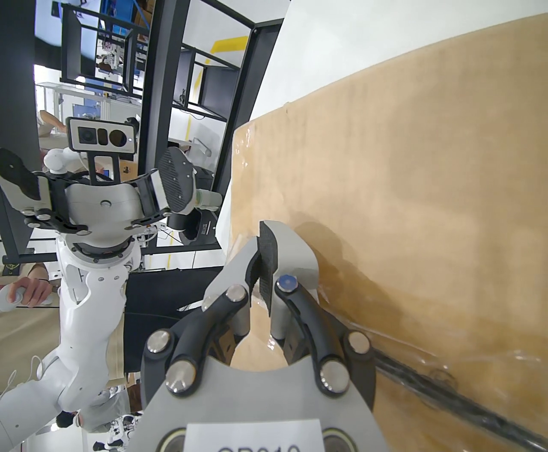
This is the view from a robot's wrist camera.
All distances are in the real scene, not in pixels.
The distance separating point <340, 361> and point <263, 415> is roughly 2.6 cm.
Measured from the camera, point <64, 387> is 34.2 cm away.
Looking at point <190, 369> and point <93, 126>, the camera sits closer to point <190, 369>.
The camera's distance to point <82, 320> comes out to 31.0 cm.
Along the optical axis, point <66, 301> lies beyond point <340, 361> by 23.9 cm.
